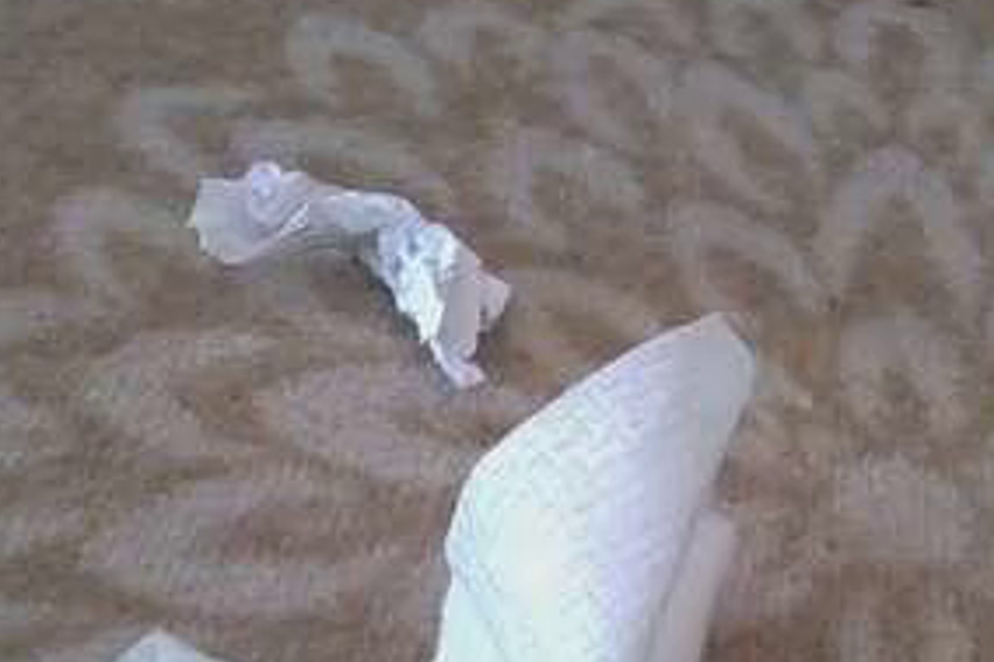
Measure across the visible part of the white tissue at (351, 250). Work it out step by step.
True span ≈ 7.4 cm
Edge pixels: (215, 178), (491, 324)
Span in pixels = √((491 − 215)² + (324 − 178)²) = 312 px
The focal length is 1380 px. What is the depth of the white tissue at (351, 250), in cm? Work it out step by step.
Depth = focal length × true span / span in pixels = 1380 × 7.4 / 312 = 32.7 cm
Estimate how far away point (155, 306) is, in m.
0.322
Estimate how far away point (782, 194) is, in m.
0.370
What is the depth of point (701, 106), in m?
0.392
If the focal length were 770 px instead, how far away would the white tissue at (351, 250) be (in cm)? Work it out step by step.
Depth = focal length × true span / span in pixels = 770 × 7.4 / 312 = 18.3 cm
